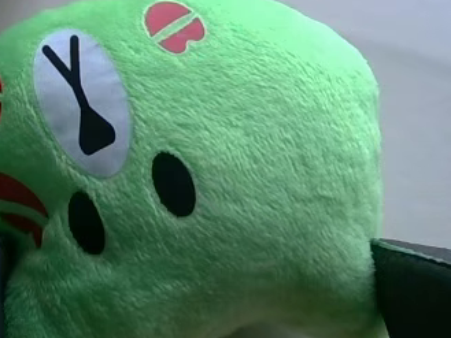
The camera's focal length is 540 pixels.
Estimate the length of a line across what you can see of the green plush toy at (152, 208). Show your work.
Physical size: about 7.5 cm
Edges: (10, 277), (379, 98)
Size in pixels = sqrt((379 - 10)^2 + (277 - 98)^2) = 410 px
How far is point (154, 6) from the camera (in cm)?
10.1
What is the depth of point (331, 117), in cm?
9.1
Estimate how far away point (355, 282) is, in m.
0.092
